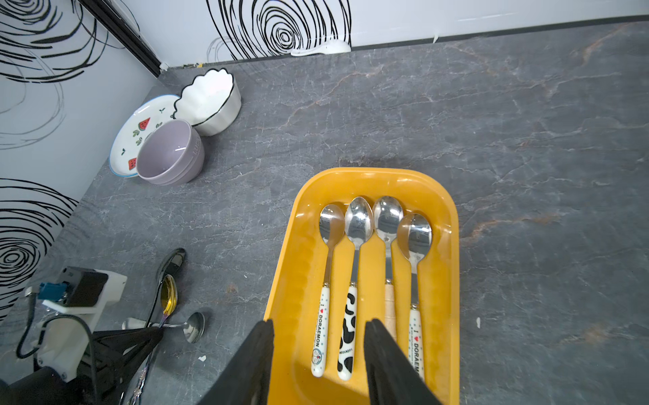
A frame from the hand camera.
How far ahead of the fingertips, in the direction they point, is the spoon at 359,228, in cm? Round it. 17 cm
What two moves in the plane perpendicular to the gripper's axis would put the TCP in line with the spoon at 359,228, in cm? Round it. 5 cm right, 6 cm down
